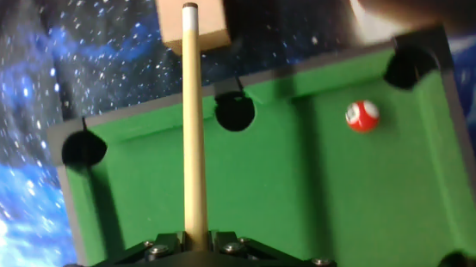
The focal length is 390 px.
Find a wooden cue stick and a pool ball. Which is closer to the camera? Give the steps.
Wooden cue stick: at (193, 127), depth ≈ 19.1 cm
Pool ball: at (361, 116), depth ≈ 30.9 cm
Compare the depths: 19.1 < 30.9
Closer: wooden cue stick
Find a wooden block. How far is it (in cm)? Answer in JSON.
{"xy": [213, 16], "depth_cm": 34.7}
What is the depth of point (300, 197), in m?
0.338
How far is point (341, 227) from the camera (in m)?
0.332
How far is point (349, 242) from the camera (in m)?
0.331
